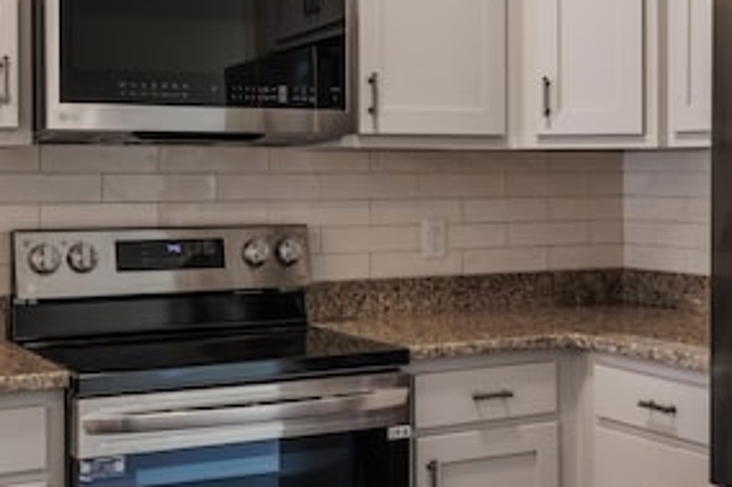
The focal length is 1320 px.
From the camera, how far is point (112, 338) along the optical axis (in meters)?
3.16

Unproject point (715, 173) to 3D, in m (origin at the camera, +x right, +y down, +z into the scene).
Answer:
(0.62, -0.12, 2.30)

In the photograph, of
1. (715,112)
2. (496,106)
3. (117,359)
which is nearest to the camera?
(715,112)

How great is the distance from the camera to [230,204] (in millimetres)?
3377

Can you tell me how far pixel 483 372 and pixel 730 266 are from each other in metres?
0.91

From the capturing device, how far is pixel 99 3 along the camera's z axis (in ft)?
9.27

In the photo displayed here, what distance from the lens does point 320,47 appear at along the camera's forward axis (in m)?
3.05

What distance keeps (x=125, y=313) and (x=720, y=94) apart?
1.56 metres

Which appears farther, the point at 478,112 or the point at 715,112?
the point at 478,112

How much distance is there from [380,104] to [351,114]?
117 millimetres

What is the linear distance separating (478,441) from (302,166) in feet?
2.89

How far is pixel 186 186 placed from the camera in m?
3.32

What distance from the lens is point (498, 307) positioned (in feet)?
12.1

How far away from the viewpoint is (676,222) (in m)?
3.66

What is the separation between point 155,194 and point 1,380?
0.83m

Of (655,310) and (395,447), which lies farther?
(655,310)

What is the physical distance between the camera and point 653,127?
325 centimetres

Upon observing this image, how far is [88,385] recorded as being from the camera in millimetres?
2620

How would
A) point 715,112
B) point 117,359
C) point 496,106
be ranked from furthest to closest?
1. point 496,106
2. point 117,359
3. point 715,112

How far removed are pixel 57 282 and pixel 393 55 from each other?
95cm

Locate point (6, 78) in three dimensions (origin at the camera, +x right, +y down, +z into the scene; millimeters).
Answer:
(-749, -347, 2828)

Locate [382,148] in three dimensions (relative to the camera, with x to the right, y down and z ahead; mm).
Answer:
(43, -239, 3310)
